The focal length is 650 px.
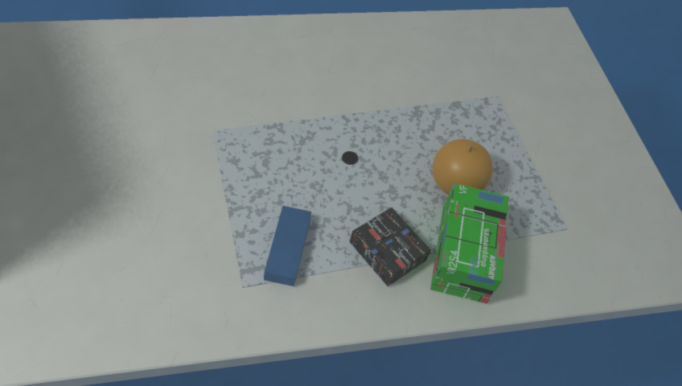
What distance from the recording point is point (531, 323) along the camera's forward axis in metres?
0.834

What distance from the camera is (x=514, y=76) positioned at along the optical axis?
1087 millimetres

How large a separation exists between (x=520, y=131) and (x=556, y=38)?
24.9 centimetres

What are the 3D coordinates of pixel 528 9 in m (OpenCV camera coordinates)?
(0.344, -0.337, 1.196)

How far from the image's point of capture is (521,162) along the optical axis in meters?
0.977

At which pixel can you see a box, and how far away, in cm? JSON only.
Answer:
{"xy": [389, 246], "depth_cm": 83.0}

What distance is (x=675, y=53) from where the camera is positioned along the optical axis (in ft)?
7.288

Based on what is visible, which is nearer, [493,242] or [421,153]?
[493,242]

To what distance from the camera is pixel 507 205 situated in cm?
84.8

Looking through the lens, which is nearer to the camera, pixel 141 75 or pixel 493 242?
pixel 493 242

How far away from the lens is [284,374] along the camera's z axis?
4.696 ft

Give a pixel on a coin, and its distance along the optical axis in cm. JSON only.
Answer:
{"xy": [350, 158], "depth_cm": 94.3}

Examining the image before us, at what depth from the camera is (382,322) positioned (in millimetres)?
804

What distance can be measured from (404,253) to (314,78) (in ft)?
1.159

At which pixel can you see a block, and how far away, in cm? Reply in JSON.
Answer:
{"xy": [287, 246], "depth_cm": 82.5}

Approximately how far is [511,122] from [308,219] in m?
0.381

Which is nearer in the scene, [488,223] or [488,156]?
[488,223]

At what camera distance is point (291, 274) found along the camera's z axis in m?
0.802

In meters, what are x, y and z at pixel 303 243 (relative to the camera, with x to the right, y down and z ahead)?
(-0.048, 0.064, 0.830)

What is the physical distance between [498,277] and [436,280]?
0.076m
